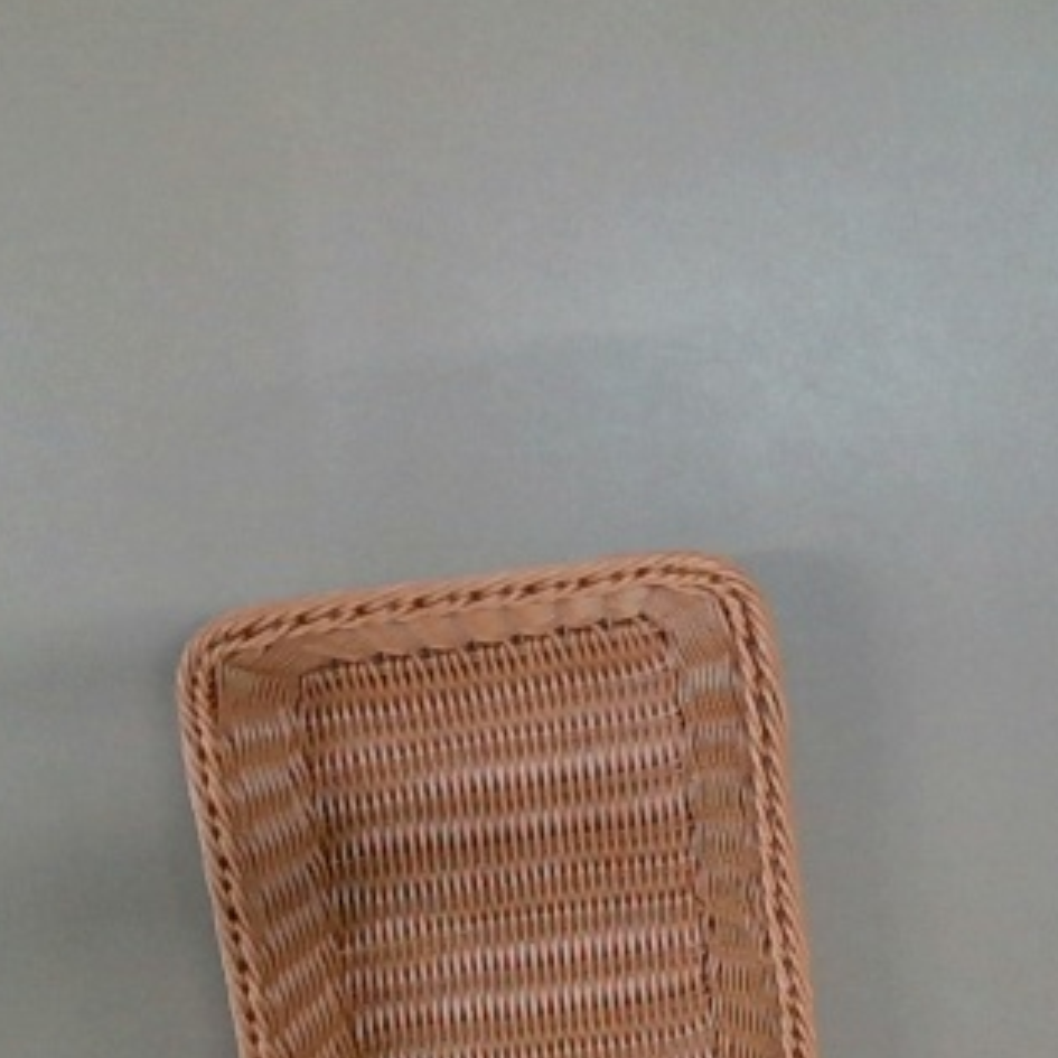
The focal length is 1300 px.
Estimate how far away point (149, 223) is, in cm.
55.7
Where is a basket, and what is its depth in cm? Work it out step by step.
Location: (498, 827)
Opposite edges: (232, 993), (801, 922)
Size in the image = sqrt((801 - 232)^2 + (993 - 922)^2) = 573 px
Physical size: about 24.0 cm
Distance = focal length * physical size / size in the image = 1300 * 24.0 / 573 = 54.5 cm
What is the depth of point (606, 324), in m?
0.565
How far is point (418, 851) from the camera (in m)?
0.591
